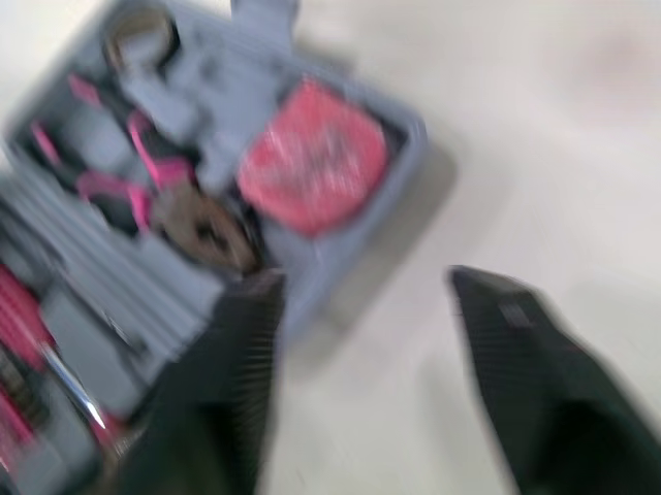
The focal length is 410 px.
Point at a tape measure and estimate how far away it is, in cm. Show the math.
Pixel: (312, 170)
Endpoints: (274, 220), (357, 108)
Size in the image = √((357 − 274)² + (220 − 108)²) = 139 px
Real size ≈ 5.5 cm
Depth = focal length × real size / size in the image = 410 × 5.5 / 139 = 16.2 cm
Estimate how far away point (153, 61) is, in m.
0.21
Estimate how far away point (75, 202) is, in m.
0.19
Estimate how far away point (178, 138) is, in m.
0.19
